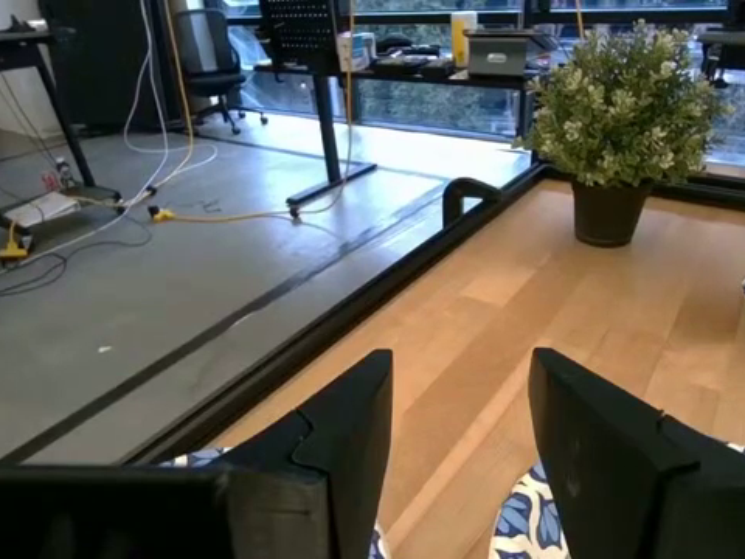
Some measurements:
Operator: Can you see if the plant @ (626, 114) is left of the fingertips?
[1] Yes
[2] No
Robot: [2]
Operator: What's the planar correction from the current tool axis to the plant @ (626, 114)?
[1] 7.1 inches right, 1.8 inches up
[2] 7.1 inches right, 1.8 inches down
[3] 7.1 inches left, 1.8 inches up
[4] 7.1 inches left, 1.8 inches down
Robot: [1]
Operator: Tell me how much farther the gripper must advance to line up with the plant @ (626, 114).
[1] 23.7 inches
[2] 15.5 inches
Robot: [2]
